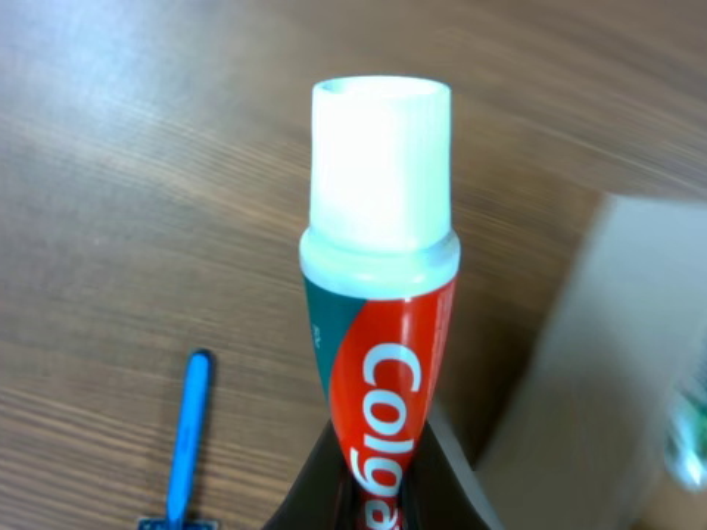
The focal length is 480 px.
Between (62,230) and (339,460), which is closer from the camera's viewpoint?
(339,460)

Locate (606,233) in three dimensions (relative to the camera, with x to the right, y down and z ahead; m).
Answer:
(0.136, -0.017, 0.249)

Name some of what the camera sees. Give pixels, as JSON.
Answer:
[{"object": "Colgate toothpaste tube", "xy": [380, 220]}]

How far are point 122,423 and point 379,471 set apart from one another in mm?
235

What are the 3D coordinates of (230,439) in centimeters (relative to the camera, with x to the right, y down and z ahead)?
(-6.8, 9.7, 26.8)

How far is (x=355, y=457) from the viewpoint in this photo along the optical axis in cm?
7.0

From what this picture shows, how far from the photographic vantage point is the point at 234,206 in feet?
0.799

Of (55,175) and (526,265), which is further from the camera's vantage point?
(526,265)

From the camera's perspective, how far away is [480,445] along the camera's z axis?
28.4cm

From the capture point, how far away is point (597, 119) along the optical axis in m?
0.253

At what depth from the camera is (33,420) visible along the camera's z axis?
0.837 feet

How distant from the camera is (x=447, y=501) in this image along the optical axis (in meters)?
0.060

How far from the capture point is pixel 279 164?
0.793ft

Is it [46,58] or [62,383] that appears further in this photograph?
[62,383]

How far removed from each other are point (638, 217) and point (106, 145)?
0.260m

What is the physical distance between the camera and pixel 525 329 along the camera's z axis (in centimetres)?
27.2

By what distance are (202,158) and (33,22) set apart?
9.1 centimetres

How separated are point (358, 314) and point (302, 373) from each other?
0.214 m
